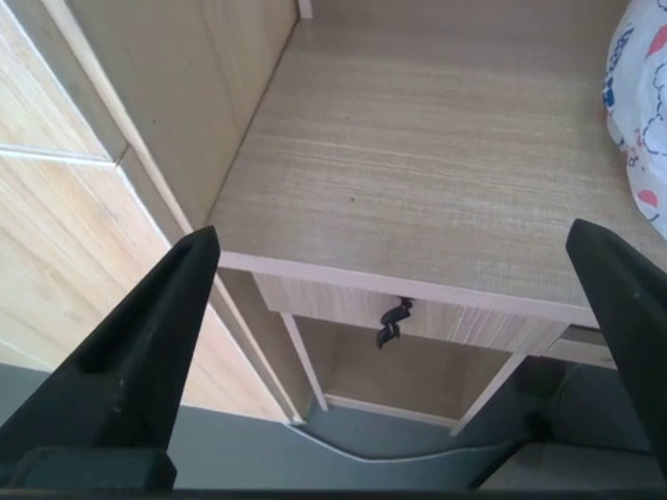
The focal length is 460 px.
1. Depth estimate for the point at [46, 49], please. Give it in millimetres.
222 millimetres
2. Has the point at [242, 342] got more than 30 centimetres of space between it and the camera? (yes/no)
yes
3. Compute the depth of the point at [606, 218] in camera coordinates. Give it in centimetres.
37 centimetres
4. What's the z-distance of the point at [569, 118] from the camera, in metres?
0.44 metres
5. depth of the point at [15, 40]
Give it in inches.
9 inches
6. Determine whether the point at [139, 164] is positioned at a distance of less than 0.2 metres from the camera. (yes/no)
no
